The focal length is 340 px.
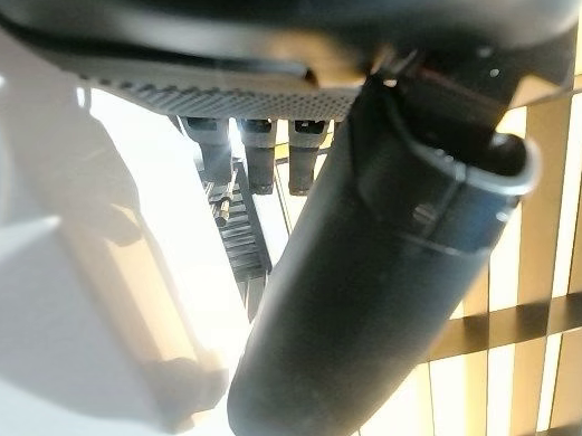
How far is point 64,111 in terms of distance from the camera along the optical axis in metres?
0.09

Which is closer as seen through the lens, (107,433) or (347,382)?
(347,382)

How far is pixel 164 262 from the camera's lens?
0.391 ft

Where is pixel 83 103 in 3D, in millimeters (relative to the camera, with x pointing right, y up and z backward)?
(-54, 30, -91)

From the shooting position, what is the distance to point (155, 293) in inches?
4.42

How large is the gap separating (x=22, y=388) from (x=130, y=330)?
26 mm

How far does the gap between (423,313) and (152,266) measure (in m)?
0.09

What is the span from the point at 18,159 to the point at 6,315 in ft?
0.12

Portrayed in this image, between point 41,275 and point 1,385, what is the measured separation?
0.02 m

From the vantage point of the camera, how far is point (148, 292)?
10.9 centimetres

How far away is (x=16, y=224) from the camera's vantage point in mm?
81

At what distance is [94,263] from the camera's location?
9.4cm

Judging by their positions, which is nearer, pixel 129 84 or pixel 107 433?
pixel 129 84

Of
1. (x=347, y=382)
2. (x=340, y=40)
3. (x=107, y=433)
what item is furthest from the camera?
(x=107, y=433)

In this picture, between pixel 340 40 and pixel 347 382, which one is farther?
pixel 347 382

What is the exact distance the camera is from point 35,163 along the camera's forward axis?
3.25 inches

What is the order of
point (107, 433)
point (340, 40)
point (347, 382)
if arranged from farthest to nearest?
point (107, 433), point (347, 382), point (340, 40)

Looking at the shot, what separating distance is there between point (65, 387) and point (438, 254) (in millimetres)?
98

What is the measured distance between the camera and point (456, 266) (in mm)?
62

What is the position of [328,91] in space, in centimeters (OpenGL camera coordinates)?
(0.7, 2.4, -6.6)

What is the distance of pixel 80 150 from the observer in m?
0.09

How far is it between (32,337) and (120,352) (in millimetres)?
22

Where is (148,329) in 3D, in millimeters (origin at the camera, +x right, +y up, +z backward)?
(-44, -34, -108)
